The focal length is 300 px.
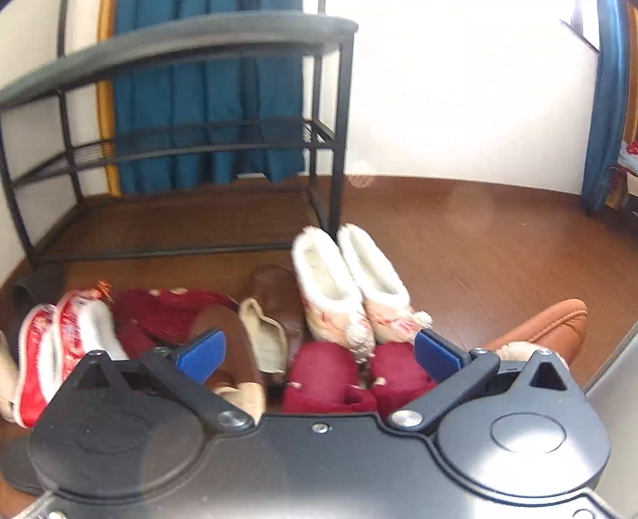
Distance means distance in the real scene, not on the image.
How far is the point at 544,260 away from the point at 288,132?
0.843 m

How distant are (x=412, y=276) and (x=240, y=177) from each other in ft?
1.796

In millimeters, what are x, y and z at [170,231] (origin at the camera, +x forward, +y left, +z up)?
(656, 365, 75)

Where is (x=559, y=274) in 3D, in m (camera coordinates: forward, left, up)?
(0.658, -0.688, -0.035)

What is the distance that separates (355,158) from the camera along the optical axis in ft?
2.998

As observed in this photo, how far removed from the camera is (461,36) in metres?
0.696

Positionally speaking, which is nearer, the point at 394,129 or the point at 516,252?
the point at 516,252

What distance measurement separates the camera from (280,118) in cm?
73.8

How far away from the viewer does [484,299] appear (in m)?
0.565

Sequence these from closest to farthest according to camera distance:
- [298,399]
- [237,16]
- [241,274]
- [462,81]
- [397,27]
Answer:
[298,399] → [237,16] → [241,274] → [397,27] → [462,81]

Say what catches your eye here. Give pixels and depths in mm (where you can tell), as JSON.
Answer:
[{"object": "tan boot", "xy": [546, 323]}, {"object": "dark slipper", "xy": [32, 288]}, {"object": "rack", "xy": [180, 132], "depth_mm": 694}]

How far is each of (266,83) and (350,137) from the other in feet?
1.033

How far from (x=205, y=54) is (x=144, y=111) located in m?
0.232

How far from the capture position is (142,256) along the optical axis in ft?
1.852

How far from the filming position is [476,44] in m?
0.715

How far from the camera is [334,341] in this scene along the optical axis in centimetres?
41.0

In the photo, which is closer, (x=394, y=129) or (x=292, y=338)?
(x=292, y=338)

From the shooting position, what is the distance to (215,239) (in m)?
0.639
